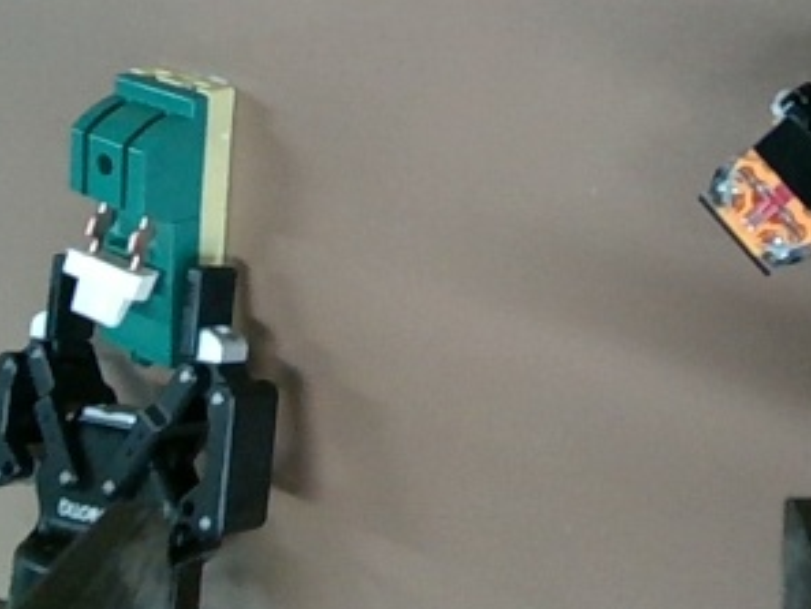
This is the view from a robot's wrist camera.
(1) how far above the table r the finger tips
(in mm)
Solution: 203 millimeters
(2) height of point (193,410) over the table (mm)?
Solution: 34 millimeters
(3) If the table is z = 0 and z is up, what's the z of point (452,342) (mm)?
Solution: 0 millimeters
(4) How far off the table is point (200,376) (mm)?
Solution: 33 millimeters
